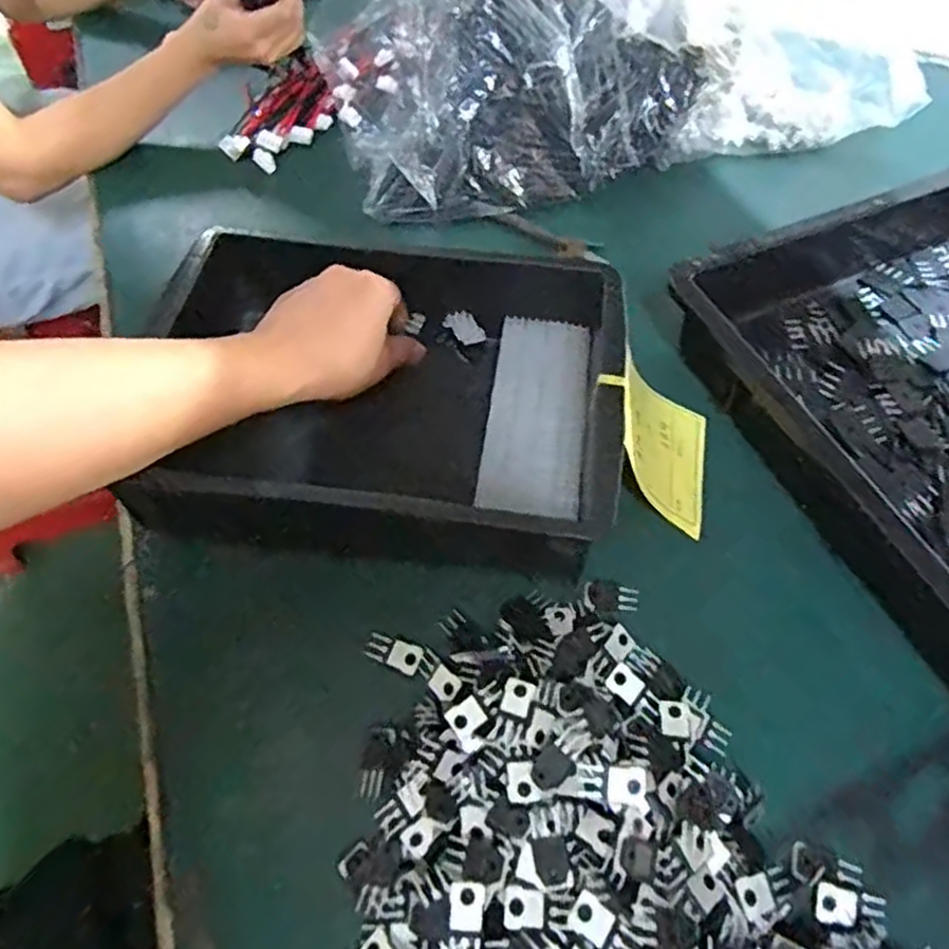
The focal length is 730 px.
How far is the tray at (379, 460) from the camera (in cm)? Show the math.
Edge pixels: (151, 320), (622, 365)
True size ~ 31.3 cm
Size in pixels = sqrt((622 - 151)**2 + (365 - 320)**2) = 473 px
Depth = focal length * true size / size in pixels = 730 * 31.3 / 473 = 48.3 cm
